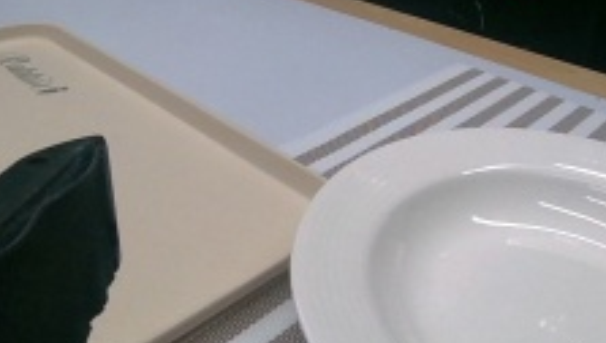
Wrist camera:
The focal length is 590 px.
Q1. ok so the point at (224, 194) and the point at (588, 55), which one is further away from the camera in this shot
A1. The point at (588, 55)

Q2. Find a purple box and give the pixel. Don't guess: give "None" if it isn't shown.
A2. None

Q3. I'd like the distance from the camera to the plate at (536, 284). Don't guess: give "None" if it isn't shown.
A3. 0.252 m

